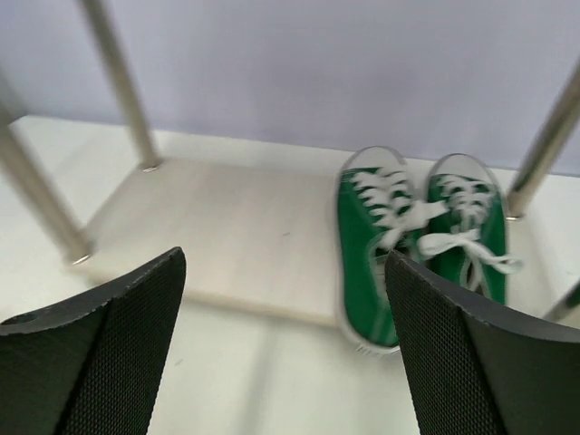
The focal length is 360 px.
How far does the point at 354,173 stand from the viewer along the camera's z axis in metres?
0.399

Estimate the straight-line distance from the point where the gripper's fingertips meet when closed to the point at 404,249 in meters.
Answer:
0.189

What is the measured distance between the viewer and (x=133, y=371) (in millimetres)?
101

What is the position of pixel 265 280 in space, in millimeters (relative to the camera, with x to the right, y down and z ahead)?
(-26, 62, 350)

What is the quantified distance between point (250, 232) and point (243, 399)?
0.547 feet

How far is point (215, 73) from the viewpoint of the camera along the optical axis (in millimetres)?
585

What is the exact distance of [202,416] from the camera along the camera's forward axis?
0.323 m

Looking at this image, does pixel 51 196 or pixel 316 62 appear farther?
pixel 316 62

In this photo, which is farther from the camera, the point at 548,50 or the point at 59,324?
the point at 548,50

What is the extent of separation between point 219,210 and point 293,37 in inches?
11.30

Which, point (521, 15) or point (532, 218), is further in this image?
point (521, 15)

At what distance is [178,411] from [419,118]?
51.7 cm

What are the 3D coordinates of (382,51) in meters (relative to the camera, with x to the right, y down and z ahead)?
(0.131, -0.238, 0.505)

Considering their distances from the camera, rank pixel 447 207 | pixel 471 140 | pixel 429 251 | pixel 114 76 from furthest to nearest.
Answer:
pixel 471 140 → pixel 114 76 → pixel 447 207 → pixel 429 251

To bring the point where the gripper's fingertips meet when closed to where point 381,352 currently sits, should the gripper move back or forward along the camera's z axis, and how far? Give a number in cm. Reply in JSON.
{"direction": "forward", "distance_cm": 12.9}

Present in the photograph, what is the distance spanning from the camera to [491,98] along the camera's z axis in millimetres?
519

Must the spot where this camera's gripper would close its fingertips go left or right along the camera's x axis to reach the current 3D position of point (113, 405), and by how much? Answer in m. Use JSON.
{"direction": "left", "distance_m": 0.043}

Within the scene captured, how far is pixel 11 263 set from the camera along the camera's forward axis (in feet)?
1.481

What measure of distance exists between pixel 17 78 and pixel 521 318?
0.886m

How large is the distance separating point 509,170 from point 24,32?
0.851 metres

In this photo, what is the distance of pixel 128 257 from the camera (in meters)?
0.372

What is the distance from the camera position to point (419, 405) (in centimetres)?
11.2

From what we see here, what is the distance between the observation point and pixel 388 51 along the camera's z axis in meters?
0.502

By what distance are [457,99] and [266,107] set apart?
0.992ft

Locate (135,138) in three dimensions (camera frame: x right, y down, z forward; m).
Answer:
(-0.195, -0.099, 0.443)

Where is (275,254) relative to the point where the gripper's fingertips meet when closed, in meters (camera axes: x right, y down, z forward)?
(-0.014, 0.021, 0.223)

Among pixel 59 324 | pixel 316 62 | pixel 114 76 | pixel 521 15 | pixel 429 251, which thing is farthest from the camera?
pixel 316 62
